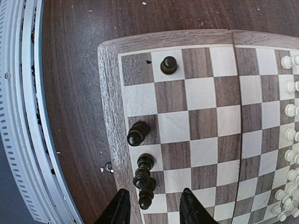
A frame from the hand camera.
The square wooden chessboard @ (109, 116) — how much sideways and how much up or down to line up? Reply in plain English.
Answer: 4.4cm to the left and 1.8cm up, then it's aligned.
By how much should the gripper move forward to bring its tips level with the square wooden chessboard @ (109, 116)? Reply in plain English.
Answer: 7.9cm more.
